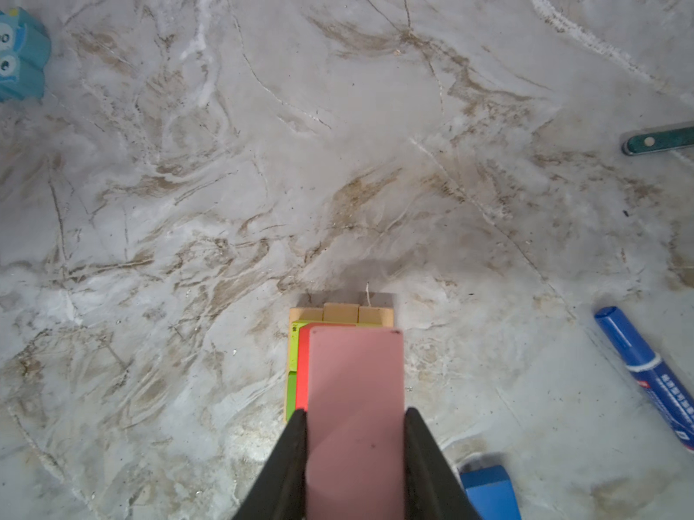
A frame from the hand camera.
Prompt: camera to the spot at pixel [508, 459] distance pls
Response: 19.6 cm

Prompt: which is deeper the tower at pixel [342, 314] or the pink block at pixel [354, 427]
Response: the tower

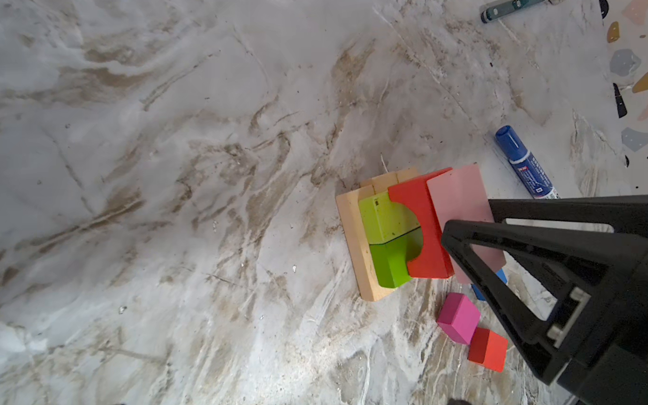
Prompt: camera to the tower at pixel [381, 227] distance pls
Response: 21.9 cm

Prompt: which is deeper the spot at pixel [278, 290] or the spot at pixel [344, 59]
Response: the spot at pixel [344, 59]

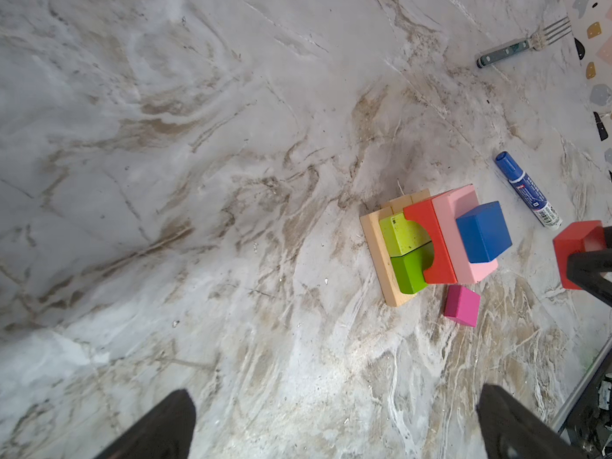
Prompt: camera to the spot at pixel [502, 400] distance pls
Response: 7.5 cm

Prompt: which is deeper the spot at pixel [11, 76] or the magenta cube at pixel [462, 305]
Response: the magenta cube at pixel [462, 305]

